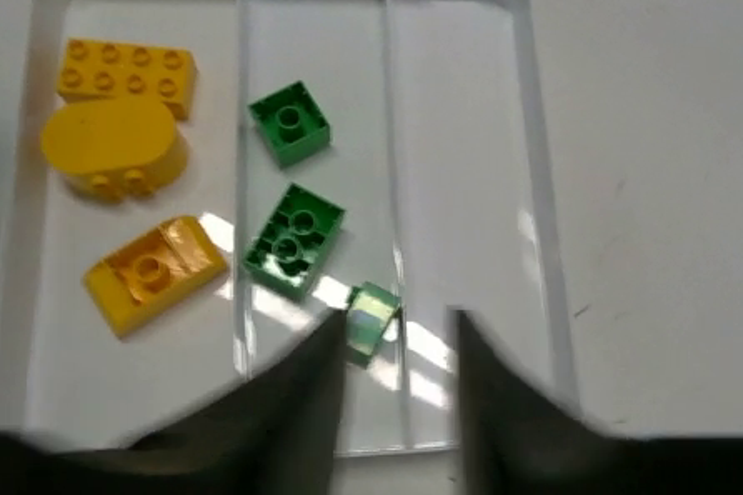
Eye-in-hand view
Q1. State whether the sloped brick @ (154,272) lies to the right or left of the square brick @ (290,122) as seen in the image.
A1. left

Q2. The larger brick @ (294,240) is the target. Which way does the rectangular studded brick @ (127,75) have to move in the image to reach it, right or left?
A2. right

Q3. Is the larger brick @ (294,240) narrower than 0.6 inches or not? Yes or no?
A3. no

Q4. In the photo, compared with the rectangular studded brick @ (127,75), is the sloped brick @ (154,272) down or up?
A4. down

Q5. which way does the sloped brick @ (154,272) move in the image to get to the square brick @ (290,122), up or down?
A5. up

Q6. On screen, relative to the larger brick @ (294,240), is the rectangular studded brick @ (127,75) up or down?
A6. up

